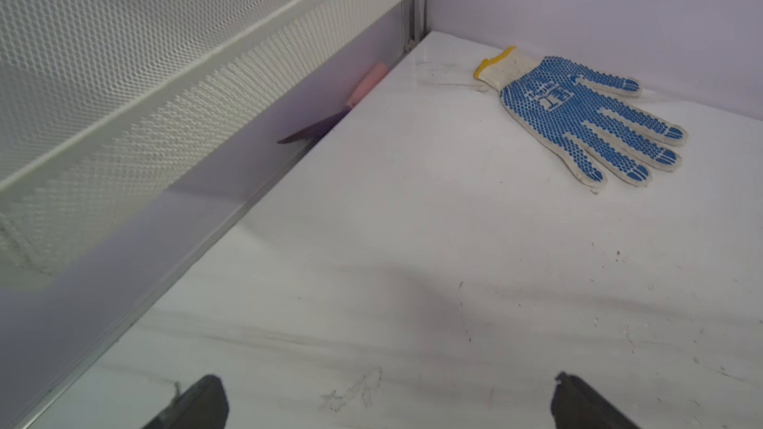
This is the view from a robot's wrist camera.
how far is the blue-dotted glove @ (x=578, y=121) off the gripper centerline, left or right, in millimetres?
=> right 193 mm
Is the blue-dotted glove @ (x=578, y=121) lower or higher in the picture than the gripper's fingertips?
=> higher
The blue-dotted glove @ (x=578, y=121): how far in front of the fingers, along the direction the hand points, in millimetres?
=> 288 mm
